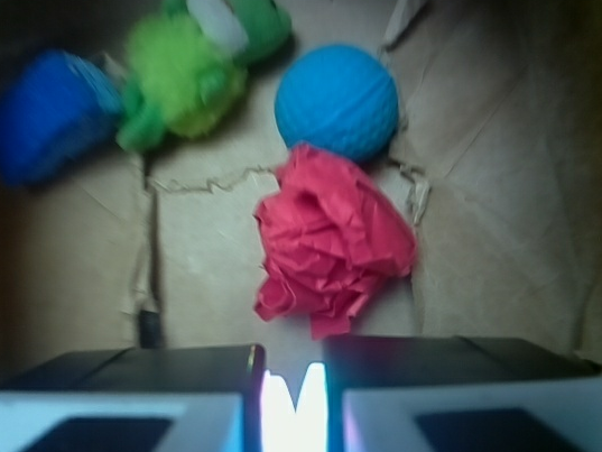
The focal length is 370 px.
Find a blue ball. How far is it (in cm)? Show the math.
Location: (335, 102)
Endpoints: (279, 88), (398, 113)
Apparent size = √((398 - 279)² + (113 - 88)²) = 122 px
Actual size ≈ 4.0 cm
Depth = focal length × actual size / apparent size = 370 × 4.0 / 122 = 12.1 cm
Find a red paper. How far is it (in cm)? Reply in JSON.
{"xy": [335, 237], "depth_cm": 10.5}
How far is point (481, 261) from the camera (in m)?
0.130
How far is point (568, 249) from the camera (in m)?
0.124
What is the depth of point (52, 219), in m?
0.165
